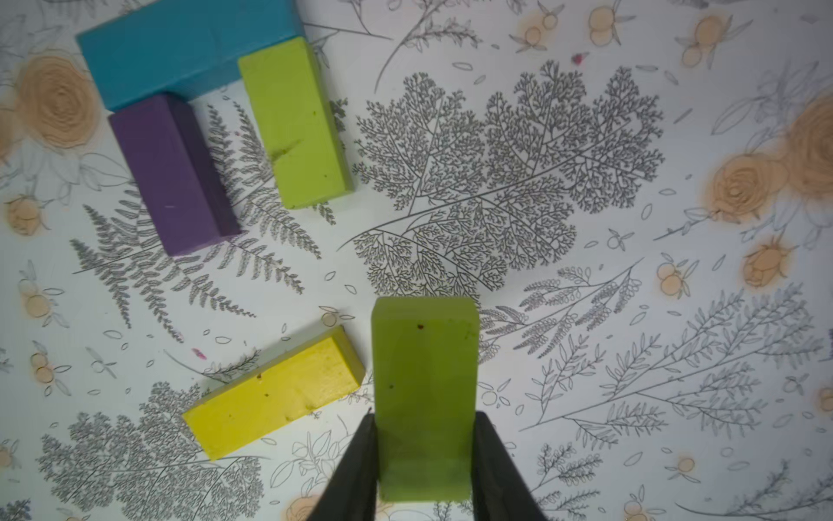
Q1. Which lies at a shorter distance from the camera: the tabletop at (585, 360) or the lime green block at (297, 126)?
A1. The lime green block

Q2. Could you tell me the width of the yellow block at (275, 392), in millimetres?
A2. 30 mm

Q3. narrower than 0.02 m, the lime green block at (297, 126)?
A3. Nope

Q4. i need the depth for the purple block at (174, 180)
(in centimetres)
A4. 13.0 cm

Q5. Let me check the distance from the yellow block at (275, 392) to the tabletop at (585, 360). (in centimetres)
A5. 16.0 cm

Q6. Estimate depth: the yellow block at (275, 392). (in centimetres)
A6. 14.5 cm

